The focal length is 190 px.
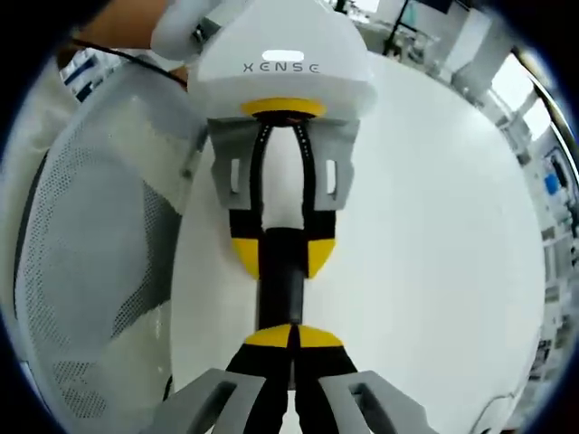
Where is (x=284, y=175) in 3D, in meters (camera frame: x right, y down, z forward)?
(-0.007, -0.060, 0.201)

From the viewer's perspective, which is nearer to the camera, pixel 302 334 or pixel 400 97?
pixel 302 334

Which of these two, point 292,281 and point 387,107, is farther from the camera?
point 387,107

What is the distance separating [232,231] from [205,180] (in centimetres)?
9.9

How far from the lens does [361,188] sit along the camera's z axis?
0.664 feet

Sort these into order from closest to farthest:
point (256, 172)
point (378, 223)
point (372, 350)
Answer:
point (256, 172), point (372, 350), point (378, 223)

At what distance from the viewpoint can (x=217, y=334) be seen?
0.493 ft

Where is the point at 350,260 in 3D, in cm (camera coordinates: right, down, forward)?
(5.8, 2.9, 17.9)

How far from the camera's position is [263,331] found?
9.1cm

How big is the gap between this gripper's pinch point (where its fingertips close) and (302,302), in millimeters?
31

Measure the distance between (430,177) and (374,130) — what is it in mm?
107

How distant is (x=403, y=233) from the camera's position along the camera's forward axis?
0.190m

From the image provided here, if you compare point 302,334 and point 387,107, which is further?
point 387,107

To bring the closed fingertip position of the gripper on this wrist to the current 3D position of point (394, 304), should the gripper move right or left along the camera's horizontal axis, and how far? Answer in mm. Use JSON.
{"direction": "right", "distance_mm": 96}

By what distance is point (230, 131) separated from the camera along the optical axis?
0.321 feet

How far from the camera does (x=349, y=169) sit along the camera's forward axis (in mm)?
115

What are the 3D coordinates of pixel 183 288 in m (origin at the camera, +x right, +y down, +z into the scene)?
(-0.105, 0.056, 0.160)

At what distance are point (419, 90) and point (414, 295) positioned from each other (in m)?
0.496

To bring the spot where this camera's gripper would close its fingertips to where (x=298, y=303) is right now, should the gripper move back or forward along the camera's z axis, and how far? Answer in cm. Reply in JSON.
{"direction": "forward", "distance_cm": 2.8}

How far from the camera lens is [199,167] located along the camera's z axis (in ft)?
0.653

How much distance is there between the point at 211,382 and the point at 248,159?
0.377ft

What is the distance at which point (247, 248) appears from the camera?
141mm

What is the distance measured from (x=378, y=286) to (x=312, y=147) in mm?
145

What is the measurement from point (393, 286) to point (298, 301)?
0.100 m

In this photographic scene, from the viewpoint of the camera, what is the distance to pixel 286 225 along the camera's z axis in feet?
0.607

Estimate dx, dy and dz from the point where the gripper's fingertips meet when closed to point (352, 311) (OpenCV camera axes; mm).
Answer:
(47, 21, 37)

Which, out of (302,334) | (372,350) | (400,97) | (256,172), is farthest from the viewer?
(400,97)
